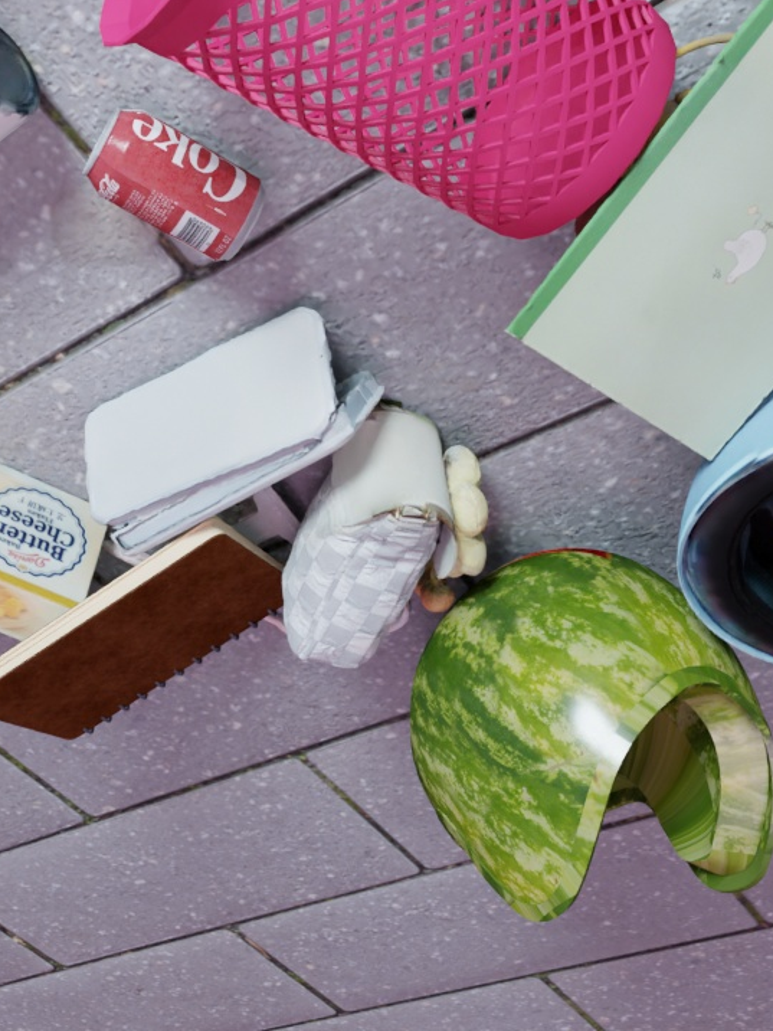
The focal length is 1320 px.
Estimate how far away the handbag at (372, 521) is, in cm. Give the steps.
Edges: (375, 410), (373, 654)
Real span ≈ 16.6 cm
Span in the image = √((375 − 373)² + (654 − 410)²) = 244 px
Depth = focal length × real span ÷ span in the image = 1320 × 16.6 ÷ 244 = 89.8 cm
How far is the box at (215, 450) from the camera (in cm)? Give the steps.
Edges: (98, 522), (366, 374)
Real span ≈ 20.0 cm
Span in the image = √((366 − 98)² + (522 − 374)²) = 306 px
Depth = focal length × real span ÷ span in the image = 1320 × 20.0 ÷ 306 = 86.3 cm
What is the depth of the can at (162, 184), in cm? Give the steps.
Edges: (100, 138), (252, 233)
Real span ≈ 10.3 cm
Span in the image = √((252 − 100)² + (233 − 138)²) = 179 px
Depth = focal length × real span ÷ span in the image = 1320 × 10.3 ÷ 179 = 76.0 cm
